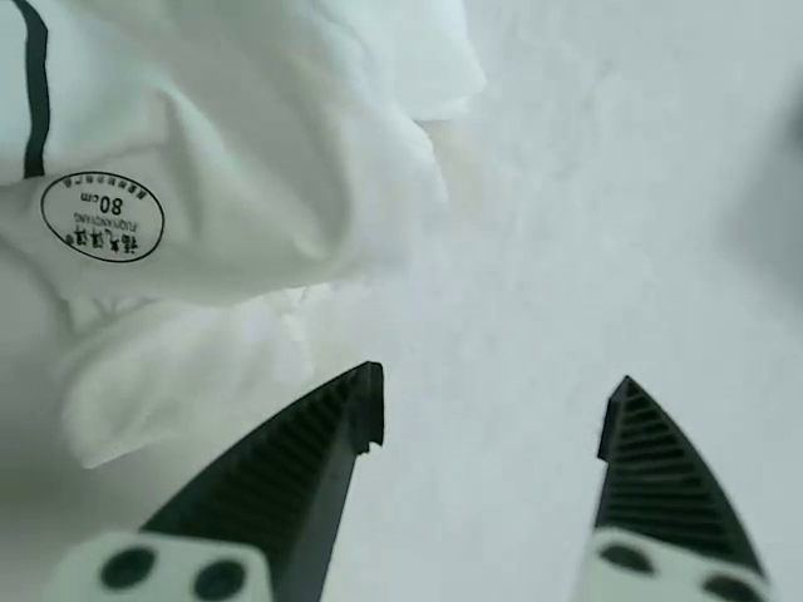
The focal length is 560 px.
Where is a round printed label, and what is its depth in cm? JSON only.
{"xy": [104, 217], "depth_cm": 17.0}
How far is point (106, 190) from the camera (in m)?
0.17
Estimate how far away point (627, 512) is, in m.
0.09
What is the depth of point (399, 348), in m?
0.19
